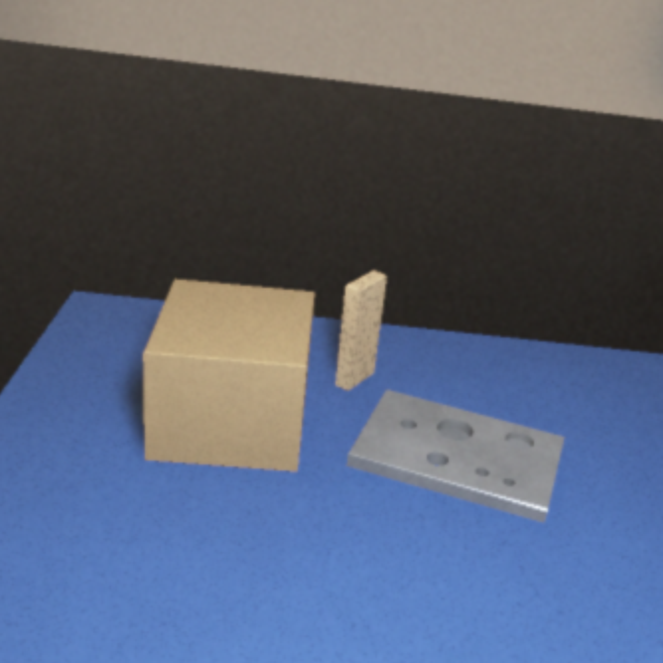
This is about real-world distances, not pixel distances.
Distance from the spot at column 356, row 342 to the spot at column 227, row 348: 116 mm
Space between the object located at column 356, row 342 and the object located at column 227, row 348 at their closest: 21 mm
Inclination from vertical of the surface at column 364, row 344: 0°
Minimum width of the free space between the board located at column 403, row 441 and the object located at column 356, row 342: 24 mm
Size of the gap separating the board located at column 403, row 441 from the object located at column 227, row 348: 29 mm
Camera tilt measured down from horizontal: 30°
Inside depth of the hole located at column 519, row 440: 6 mm
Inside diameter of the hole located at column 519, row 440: 18 mm
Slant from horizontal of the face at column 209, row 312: 0°
